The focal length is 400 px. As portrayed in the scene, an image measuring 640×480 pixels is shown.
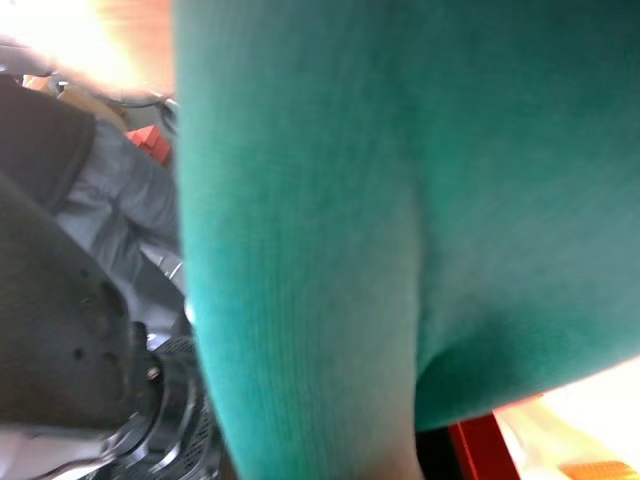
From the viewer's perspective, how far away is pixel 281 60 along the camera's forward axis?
0.06m

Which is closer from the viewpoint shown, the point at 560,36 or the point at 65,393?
the point at 560,36

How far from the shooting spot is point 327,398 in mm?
68

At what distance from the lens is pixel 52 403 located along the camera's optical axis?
152 mm

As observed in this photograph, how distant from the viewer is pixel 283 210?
0.218ft

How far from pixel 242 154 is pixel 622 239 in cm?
7.3

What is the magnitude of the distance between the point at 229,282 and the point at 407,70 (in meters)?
0.05

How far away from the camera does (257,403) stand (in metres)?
0.07

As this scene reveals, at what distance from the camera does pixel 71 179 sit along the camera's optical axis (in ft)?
2.29

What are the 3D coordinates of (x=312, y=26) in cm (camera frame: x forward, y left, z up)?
(6.2, 0.0, 3.4)

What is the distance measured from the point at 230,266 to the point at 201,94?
0.03 metres

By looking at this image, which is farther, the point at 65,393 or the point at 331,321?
the point at 65,393

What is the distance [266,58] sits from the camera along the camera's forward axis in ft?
0.20

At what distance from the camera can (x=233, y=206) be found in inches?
2.64

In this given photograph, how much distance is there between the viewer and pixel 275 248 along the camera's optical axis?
0.07 meters

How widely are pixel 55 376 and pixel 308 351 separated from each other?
0.14 m

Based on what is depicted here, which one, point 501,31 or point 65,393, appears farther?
point 65,393

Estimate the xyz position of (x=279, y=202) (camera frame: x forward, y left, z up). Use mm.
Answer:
(66, 6, 6)

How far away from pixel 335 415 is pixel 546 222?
0.05m

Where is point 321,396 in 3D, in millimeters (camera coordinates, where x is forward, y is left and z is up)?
(67, -1, -27)
